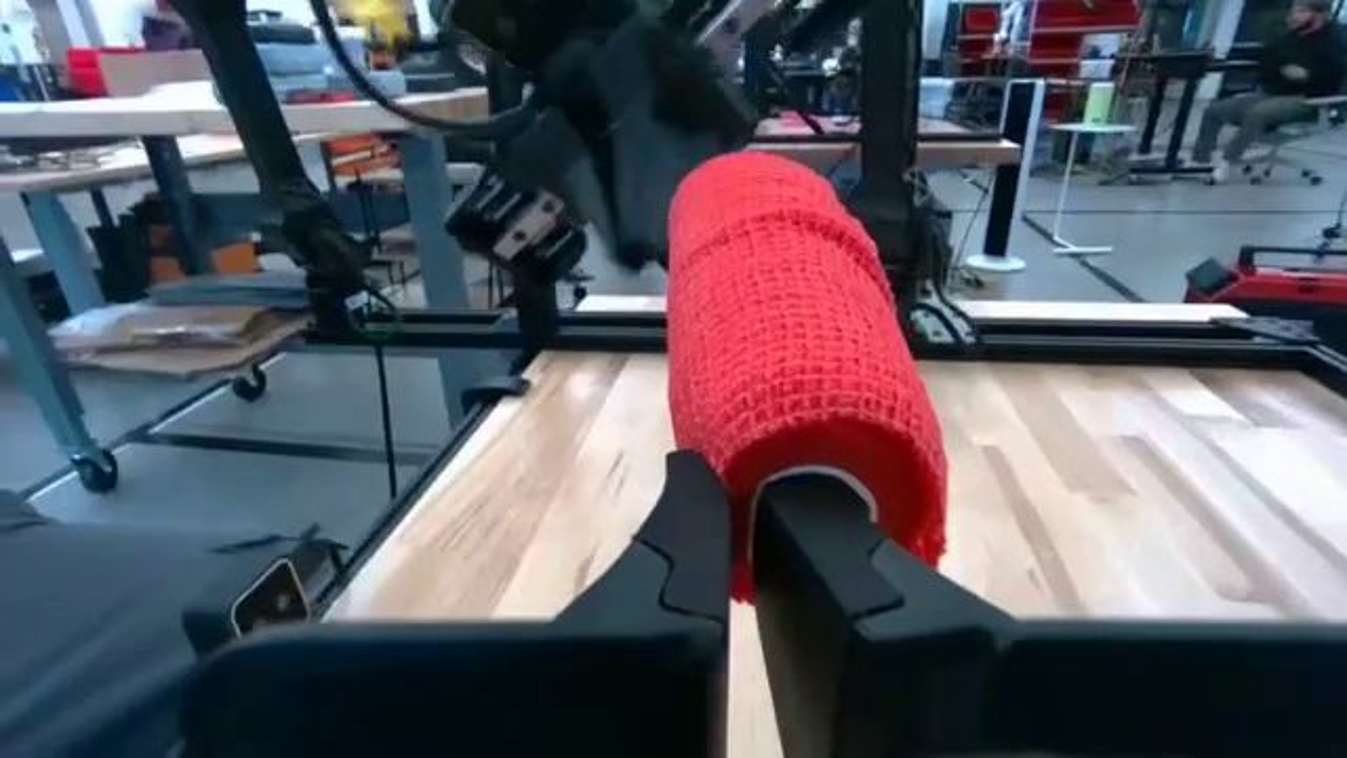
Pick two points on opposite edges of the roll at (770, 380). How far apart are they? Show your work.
True span ≈ 4.0 cm
Edges: (672, 416), (902, 333)
Span in the image = √((902 - 672)² + (416 - 333)²) = 245 px
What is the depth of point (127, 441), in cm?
216.2
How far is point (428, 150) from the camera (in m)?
1.301
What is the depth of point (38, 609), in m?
0.455
